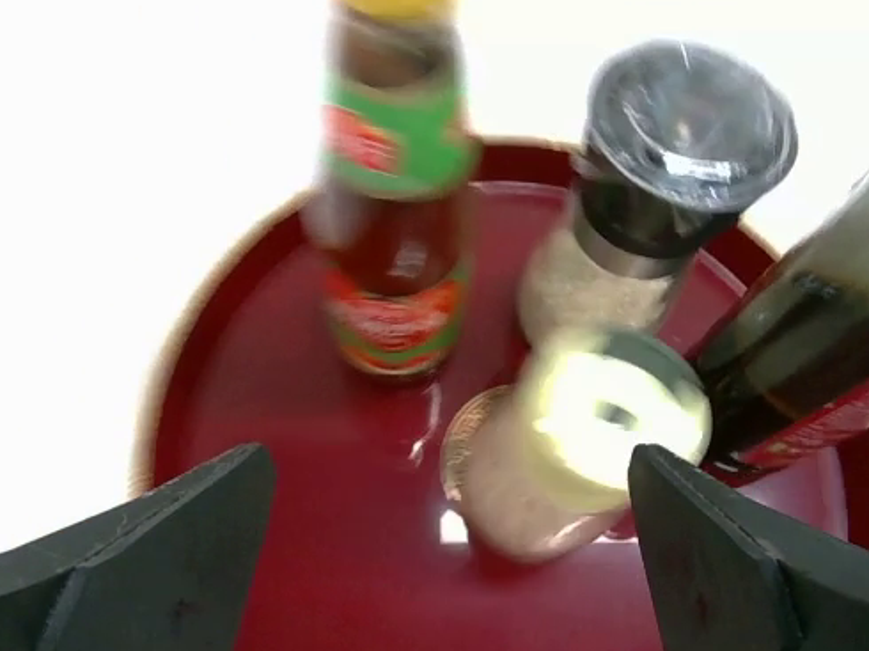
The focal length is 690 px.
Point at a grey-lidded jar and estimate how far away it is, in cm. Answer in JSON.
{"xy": [688, 133], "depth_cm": 19.3}
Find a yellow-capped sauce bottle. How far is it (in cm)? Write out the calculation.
Location: (389, 215)
Endpoints: (325, 157), (473, 167)
Size in pixels = √((473 - 325)² + (167 - 157)²) = 148 px
Physical size ≈ 4.0 cm
Distance from the camera = focal length · physical size / size in pixels = 690 · 4.0 / 148 = 18.6 cm
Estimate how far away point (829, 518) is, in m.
0.295
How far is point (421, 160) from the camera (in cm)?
17.2
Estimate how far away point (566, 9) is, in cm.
39.4
